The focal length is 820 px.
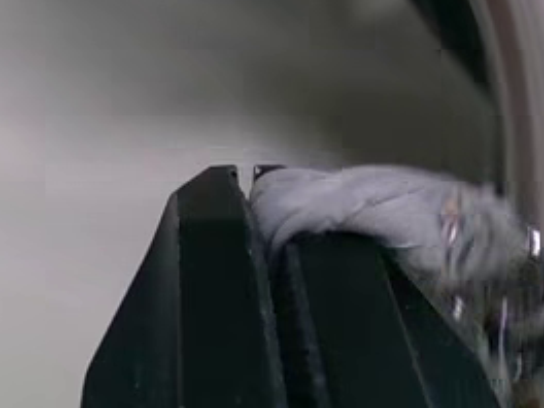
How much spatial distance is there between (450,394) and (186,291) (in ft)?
0.071

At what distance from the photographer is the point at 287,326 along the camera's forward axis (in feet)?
0.226

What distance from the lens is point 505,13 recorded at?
9.2cm

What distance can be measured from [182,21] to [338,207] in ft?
0.254

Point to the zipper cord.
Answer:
[345, 202]

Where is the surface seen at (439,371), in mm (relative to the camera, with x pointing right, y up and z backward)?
(13, -13, -66)

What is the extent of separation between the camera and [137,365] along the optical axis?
6.4 cm

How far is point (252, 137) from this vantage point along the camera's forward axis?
14.2 cm

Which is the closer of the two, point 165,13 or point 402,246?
point 402,246

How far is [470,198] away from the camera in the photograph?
0.275 feet

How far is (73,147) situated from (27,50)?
0.018 m

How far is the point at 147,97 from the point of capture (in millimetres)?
136

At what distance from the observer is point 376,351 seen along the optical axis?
0.066m

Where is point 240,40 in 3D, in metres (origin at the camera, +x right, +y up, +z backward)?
(-0.006, 0.030, -0.147)

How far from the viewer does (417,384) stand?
6.5 cm
